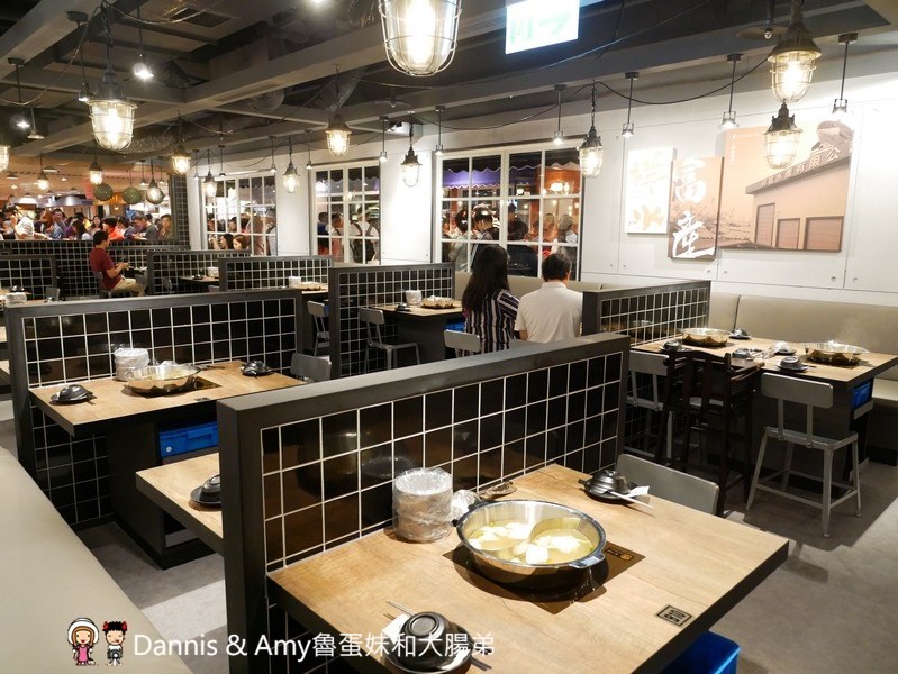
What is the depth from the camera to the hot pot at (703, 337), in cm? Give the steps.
Edge pixels: (681, 335), (728, 339)
Physical size parallel to the image plane ≈ 32.1 cm
Size in the image = √((728 - 681)² + (339 - 335)²) = 47 px
Focal length ≈ 620 px
Depth = focal length · physical size / size in the image = 620 · 32.1 / 47 = 423.4 cm
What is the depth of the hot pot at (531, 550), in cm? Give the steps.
Edge pixels: (460, 543), (606, 543)
Physical size parallel to the image plane ≈ 33.8 cm
Size in the image = 606 - 460 = 146 px
Depth = focal length · physical size / size in the image = 620 · 33.8 / 146 = 143.5 cm
